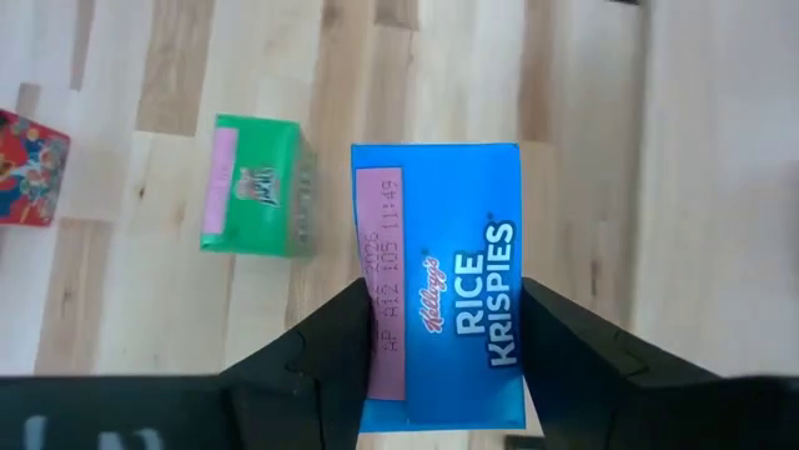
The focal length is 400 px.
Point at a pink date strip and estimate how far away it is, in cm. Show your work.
Pixel: (378, 181)
Opposite edges: (378, 169), (384, 399)
Size in pixels = sqrt((384 - 378)^2 + (399 - 169)^2) = 230 px
Real size: about 5.5 cm
Distance = focal length * real size / size in pixels = 400 * 5.5 / 230 = 9.6 cm
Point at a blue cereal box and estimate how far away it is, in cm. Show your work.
Pixel: (437, 193)
Opposite edges: (368, 288), (521, 285)
Size in pixels = sqrt((521 - 368)^2 + (288 - 285)^2) = 153 px
Real size: about 3.6 cm
Distance = focal length * real size / size in pixels = 400 * 3.6 / 153 = 9.4 cm
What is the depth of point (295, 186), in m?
0.219
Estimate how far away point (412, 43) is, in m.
0.345
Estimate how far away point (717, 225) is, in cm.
36.1
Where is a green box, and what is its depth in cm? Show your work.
Pixel: (256, 223)
Opposite edges: (255, 253), (265, 119)
Size in pixels = sqrt((265 - 255)^2 + (253 - 119)^2) = 134 px
Real size: about 6.9 cm
Distance = focal length * real size / size in pixels = 400 * 6.9 / 134 = 20.6 cm
